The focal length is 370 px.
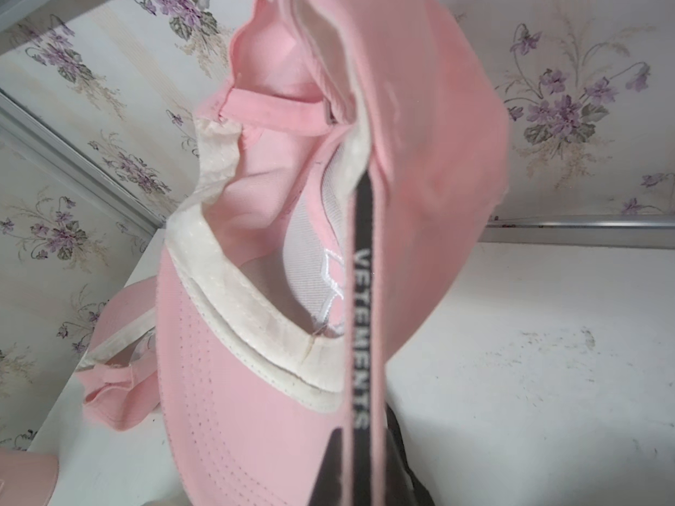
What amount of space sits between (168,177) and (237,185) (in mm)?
531

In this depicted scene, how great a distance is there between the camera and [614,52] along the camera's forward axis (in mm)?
272

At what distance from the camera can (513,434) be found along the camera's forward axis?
0.33 metres

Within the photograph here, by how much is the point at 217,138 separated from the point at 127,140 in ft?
1.65

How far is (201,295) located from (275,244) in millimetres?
43

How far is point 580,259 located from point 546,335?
0.286 feet

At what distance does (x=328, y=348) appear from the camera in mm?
163

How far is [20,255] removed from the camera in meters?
0.65

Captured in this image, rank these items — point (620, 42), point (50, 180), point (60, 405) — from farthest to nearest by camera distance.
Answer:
point (50, 180) → point (60, 405) → point (620, 42)

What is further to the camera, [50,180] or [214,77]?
[50,180]

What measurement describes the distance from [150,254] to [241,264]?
63.7 cm

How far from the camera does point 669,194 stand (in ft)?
1.17

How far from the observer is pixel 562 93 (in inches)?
12.29

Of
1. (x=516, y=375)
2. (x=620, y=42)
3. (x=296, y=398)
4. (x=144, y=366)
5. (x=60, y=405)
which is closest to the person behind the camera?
(x=296, y=398)

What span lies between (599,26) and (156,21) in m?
0.42

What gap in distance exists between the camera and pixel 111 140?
615mm

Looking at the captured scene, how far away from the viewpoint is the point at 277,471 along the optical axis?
0.549 feet

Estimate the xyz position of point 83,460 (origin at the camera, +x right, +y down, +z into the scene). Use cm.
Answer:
(-35.7, 27.3, 54.6)

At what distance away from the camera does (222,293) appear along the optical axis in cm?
17.9

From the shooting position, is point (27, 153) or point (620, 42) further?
point (27, 153)

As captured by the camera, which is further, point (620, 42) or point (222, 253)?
point (620, 42)

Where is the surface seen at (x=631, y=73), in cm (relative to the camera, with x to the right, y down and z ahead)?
(24.0, -13.7, 28.0)

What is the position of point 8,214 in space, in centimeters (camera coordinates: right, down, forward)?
(-54.1, -6.1, 63.0)
